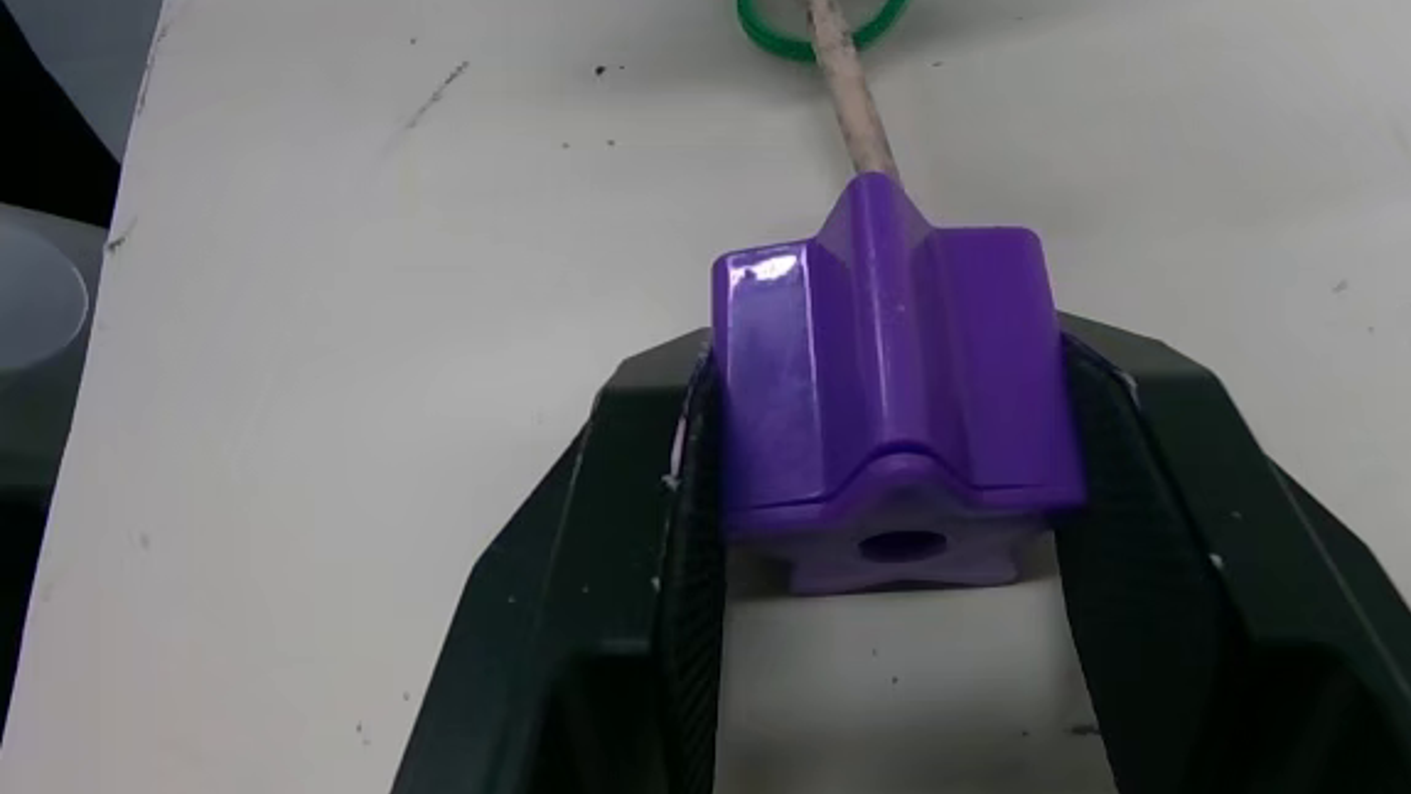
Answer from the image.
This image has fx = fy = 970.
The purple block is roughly 0.03 metres across.
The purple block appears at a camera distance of 0.07 metres.
